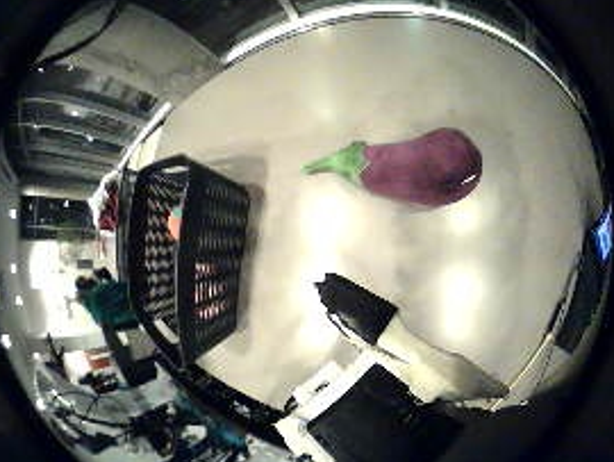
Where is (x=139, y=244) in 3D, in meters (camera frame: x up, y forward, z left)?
(-0.034, 0.315, 0.423)

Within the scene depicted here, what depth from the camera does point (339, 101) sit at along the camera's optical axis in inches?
9.94

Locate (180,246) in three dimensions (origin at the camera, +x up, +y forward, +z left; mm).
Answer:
(-20, 181, 158)

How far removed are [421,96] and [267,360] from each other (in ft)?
1.81

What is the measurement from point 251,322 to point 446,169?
378 mm

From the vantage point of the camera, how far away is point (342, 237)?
24.5 cm

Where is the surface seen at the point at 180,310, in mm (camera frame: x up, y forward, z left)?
(-110, 185, 172)

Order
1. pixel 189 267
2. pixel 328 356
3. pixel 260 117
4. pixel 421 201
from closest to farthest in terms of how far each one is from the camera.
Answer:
1. pixel 421 201
2. pixel 189 267
3. pixel 328 356
4. pixel 260 117

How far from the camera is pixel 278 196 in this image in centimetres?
28.7

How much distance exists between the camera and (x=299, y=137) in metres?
0.28

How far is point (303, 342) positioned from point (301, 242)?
0.17 m

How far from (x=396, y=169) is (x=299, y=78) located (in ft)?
1.00

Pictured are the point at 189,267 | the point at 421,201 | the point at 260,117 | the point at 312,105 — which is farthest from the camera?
the point at 260,117

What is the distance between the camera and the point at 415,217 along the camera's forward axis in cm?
20.9

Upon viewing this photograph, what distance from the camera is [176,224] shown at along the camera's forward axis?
0.959 feet

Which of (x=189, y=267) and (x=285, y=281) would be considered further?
(x=285, y=281)

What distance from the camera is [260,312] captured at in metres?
0.29

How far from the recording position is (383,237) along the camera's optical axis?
0.22 meters

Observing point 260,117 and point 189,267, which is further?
point 260,117

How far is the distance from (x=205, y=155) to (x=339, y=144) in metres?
0.34

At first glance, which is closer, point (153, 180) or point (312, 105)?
point (312, 105)

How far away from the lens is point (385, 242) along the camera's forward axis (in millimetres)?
222

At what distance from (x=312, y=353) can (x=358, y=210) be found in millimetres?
244
